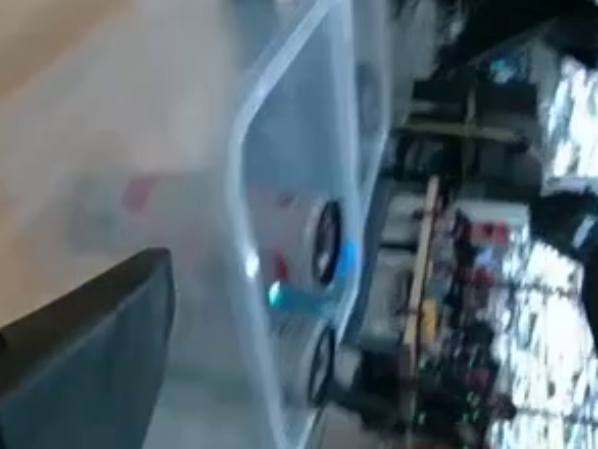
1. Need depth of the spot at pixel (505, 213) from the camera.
It's 392cm away.
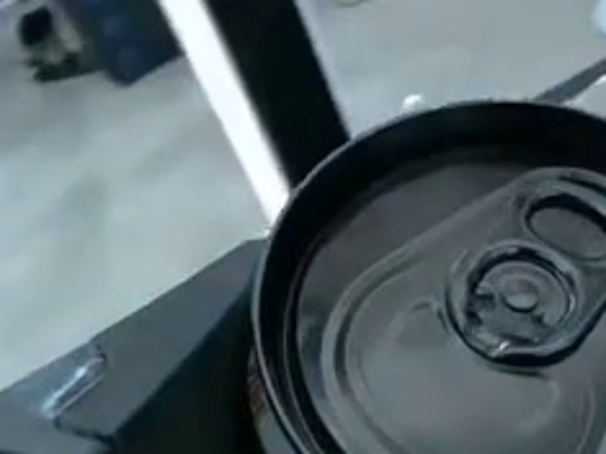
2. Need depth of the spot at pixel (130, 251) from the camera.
It's 230cm away.
